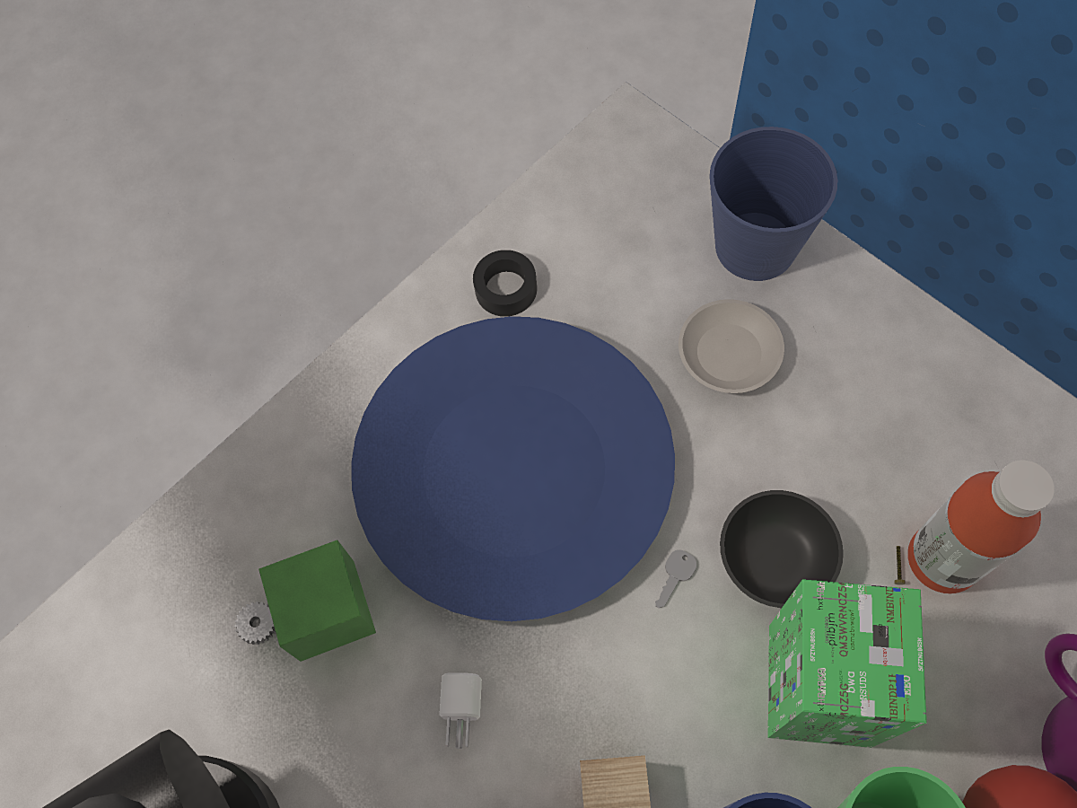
**What distance separates the plug near column 459, row 703 from the cube near column 316, row 601?
A. 11.5 centimetres
B. 40.5 centimetres
C. 76.1 centimetres
D. 21.6 centimetres**
A

**depth of the plug near column 459, row 703
A. 27.3 centimetres
B. 43.5 centimetres
C. 69.2 centimetres
D. 17.2 centimetres**
C

**How far does the bowl near column 731, row 346 lie from the point of view of this shot?
A. 295.8 centimetres
B. 42.5 centimetres
C. 81.1 centimetres
D. 154.9 centimetres**
C

**is the camera less than 400 centimetres away from the point at column 282, row 5
A. No
B. Yes**
B

**Q: distance between the cup near column 768, row 197 and the bowl near column 731, row 346?
A. 23.8 centimetres
B. 12.8 centimetres**
B

**Is the cube near column 316, row 601 at a shallower depth than the cup near column 768, row 197?
A. No
B. Yes**
B

